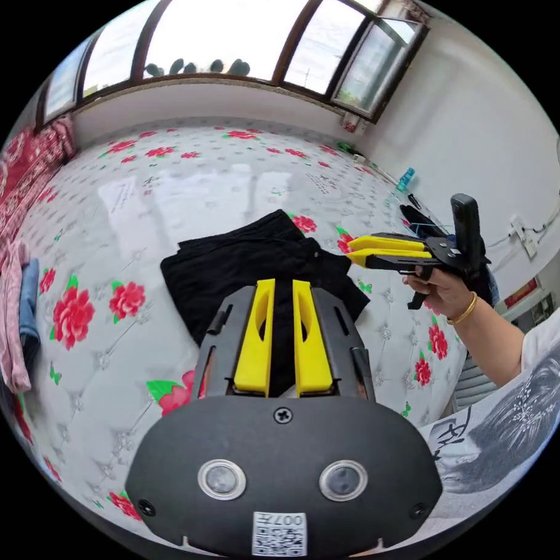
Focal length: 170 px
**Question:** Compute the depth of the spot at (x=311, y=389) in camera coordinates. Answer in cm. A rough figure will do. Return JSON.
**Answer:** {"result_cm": 6}

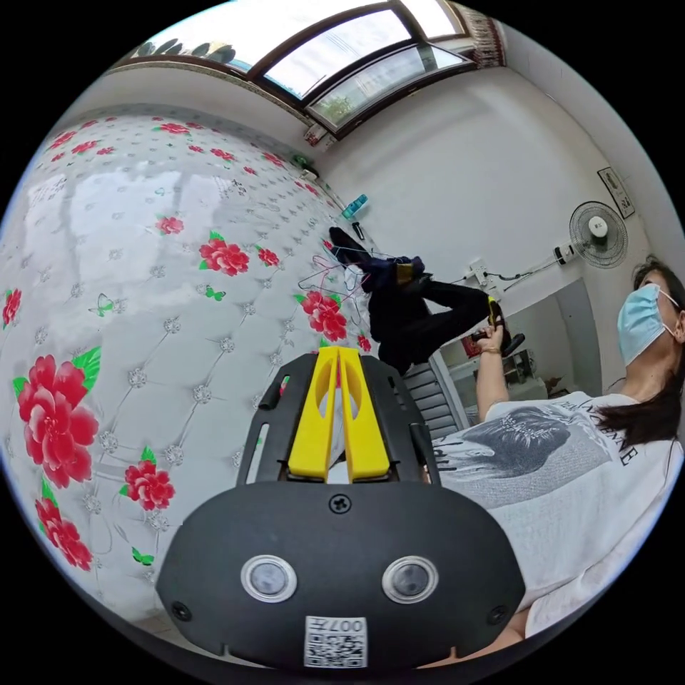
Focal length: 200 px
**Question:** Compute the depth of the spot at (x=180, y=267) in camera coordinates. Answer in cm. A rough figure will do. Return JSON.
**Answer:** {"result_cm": 32}

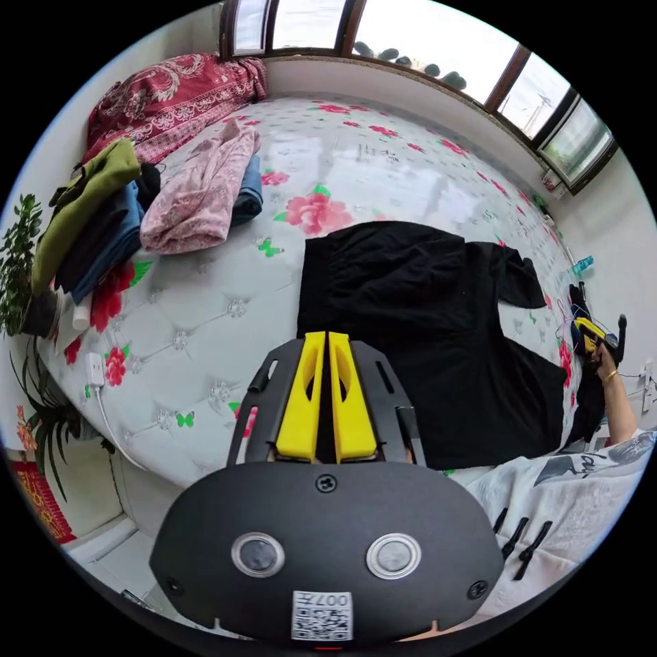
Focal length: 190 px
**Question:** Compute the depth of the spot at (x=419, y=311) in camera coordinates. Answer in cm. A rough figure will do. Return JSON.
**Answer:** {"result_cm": 30}

